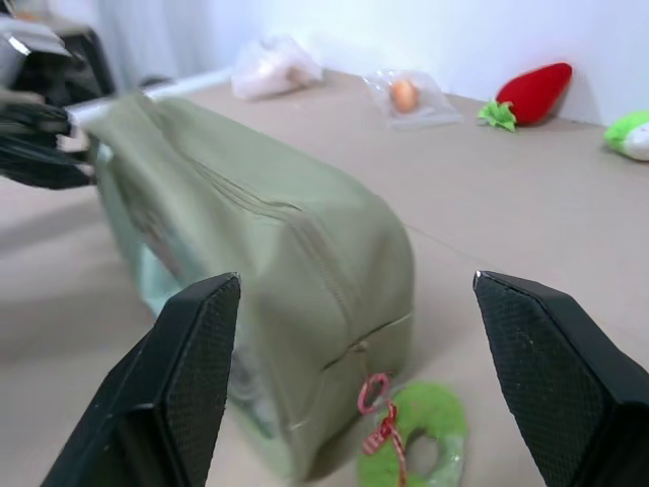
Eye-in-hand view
Looking at this photo, what's the depth of the green plush keychain @ column 422, row 437? (Unit: mm)
217 mm

Work out how far the green pouch @ column 254, row 275 is from the camera's viewpoint. (Unit: mm)
152 mm

The surface at column 215, row 340 is how far from the camera? (Unit: mm)
82 mm

Compute the depth of the surface at column 323, row 201 in camera coordinates. (Unit: mm)
187 mm

Checking: how far is the surface at column 182, row 142 from my camera right now? (Unit: mm)
233 mm

distance from camera to the surface at column 329, row 293? (Unit: mm)
176 mm

Estimate depth: the surface at column 568, row 424. (Unit: mm)
66 mm

